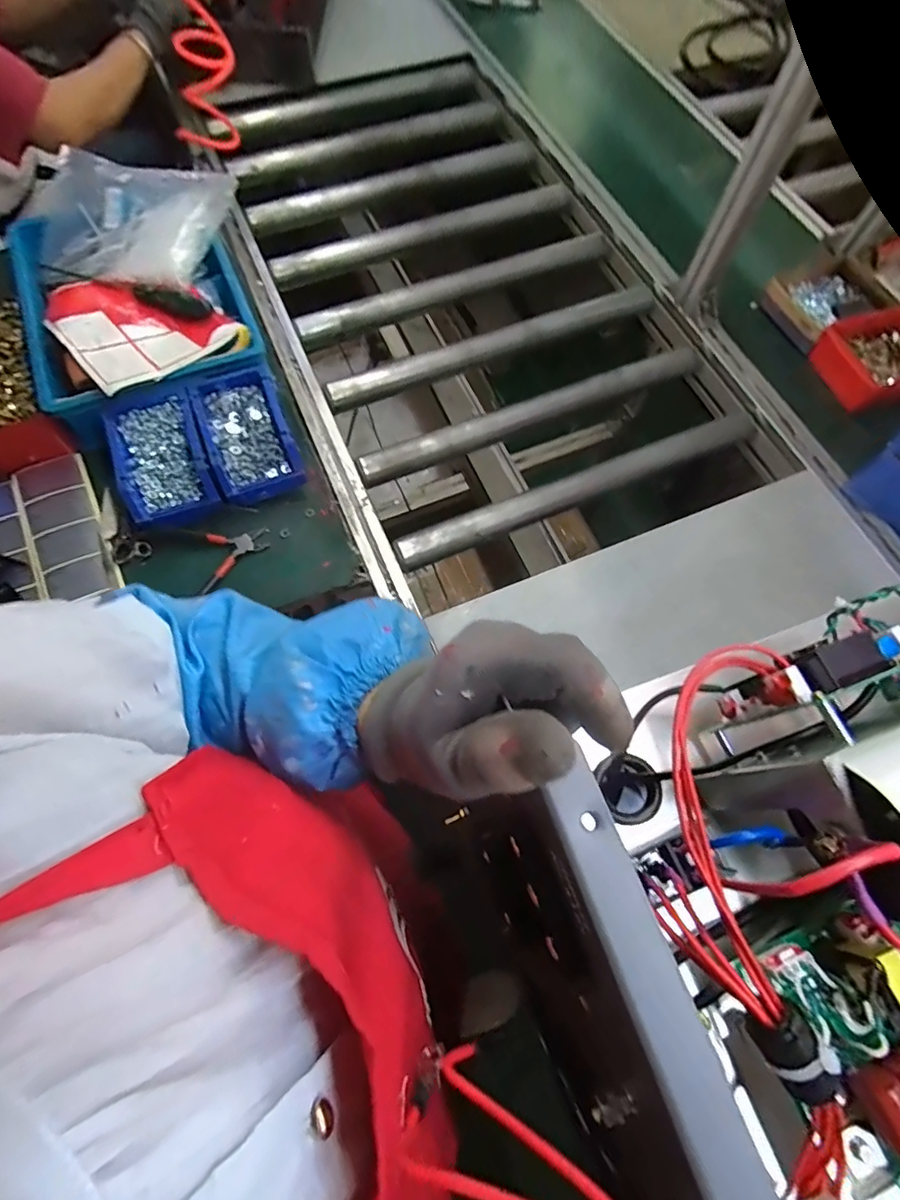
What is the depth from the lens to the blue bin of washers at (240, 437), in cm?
70.2
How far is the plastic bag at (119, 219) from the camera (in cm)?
77.4
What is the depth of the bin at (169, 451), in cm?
66.6
